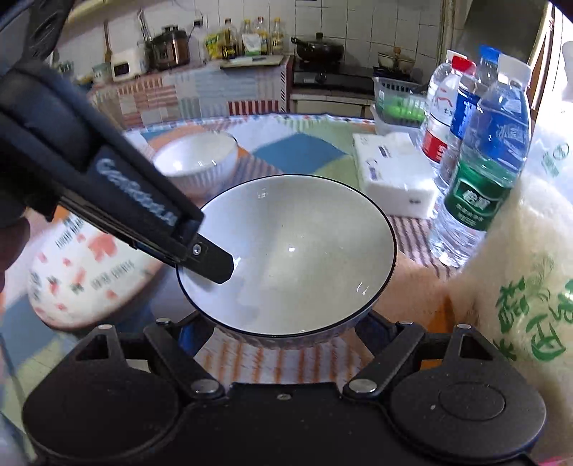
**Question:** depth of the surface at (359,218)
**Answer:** Approx. 14.3 cm.

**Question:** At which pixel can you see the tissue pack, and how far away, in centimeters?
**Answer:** (394,172), 28.8 cm

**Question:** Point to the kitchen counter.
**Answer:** (201,86)

